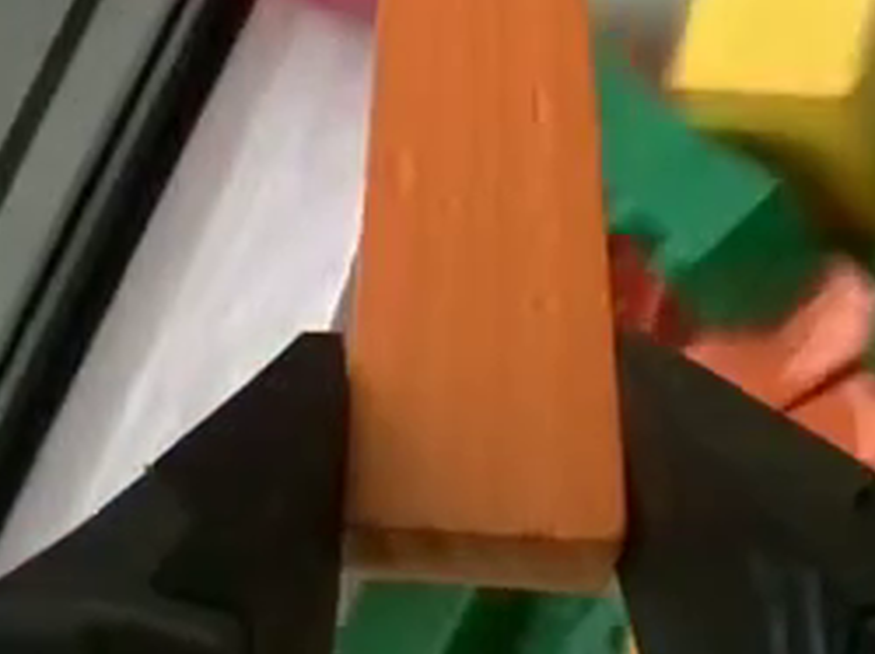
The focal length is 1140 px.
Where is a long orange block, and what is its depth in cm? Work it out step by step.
Location: (484, 229)
Endpoints: (357, 264), (605, 260)
Apparent size = sqrt((605 - 357)^2 + (264 - 260)^2) = 248 px
Real size ≈ 2.3 cm
Distance from the camera = focal length * real size / apparent size = 1140 * 2.3 / 248 = 10.6 cm
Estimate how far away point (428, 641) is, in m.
0.21
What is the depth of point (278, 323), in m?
0.32
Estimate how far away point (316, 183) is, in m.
0.34
